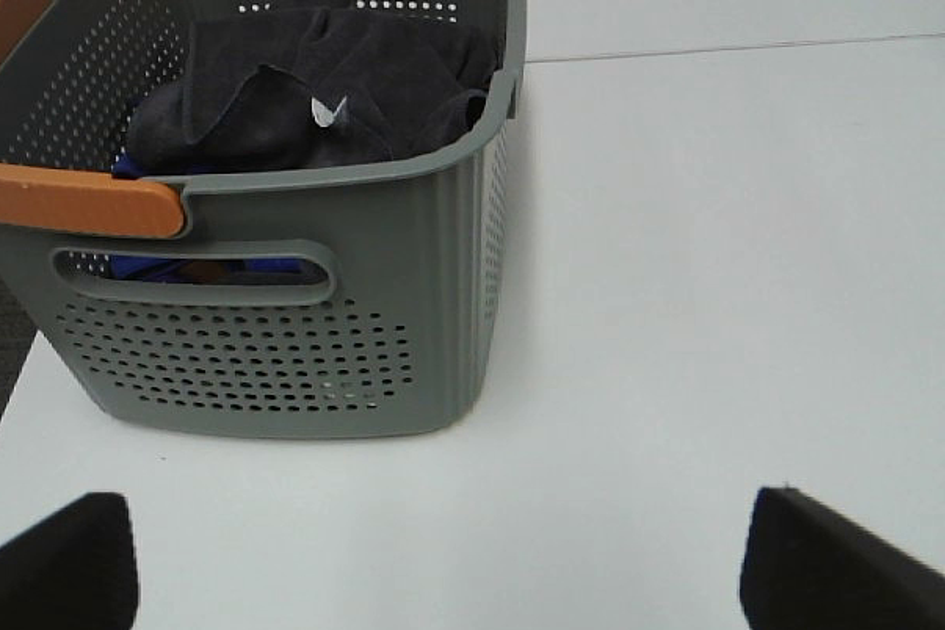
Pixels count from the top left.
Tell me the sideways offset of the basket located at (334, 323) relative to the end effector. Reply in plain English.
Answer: Roughly 45 mm left.
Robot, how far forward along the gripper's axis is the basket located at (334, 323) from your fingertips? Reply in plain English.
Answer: Around 231 mm forward.
